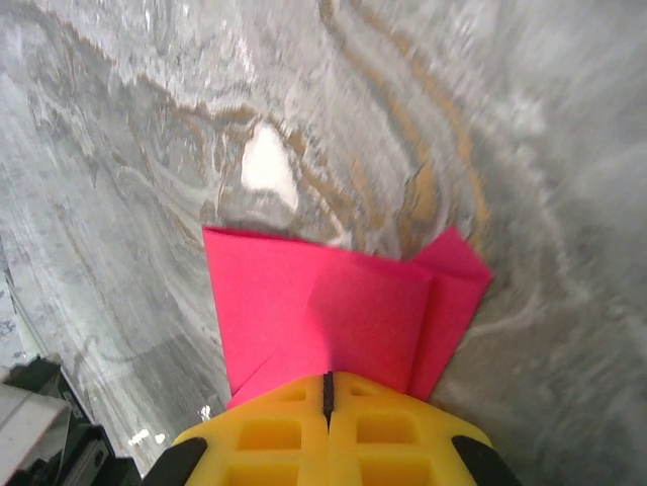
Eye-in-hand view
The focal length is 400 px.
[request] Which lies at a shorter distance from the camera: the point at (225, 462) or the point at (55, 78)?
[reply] point at (225, 462)
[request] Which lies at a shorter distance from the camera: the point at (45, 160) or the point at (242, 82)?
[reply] point at (242, 82)
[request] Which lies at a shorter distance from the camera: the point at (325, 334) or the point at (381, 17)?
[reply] point at (381, 17)
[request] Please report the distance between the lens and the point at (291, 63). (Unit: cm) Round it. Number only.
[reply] 8
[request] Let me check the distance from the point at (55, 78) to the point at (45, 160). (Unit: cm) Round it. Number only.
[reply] 7
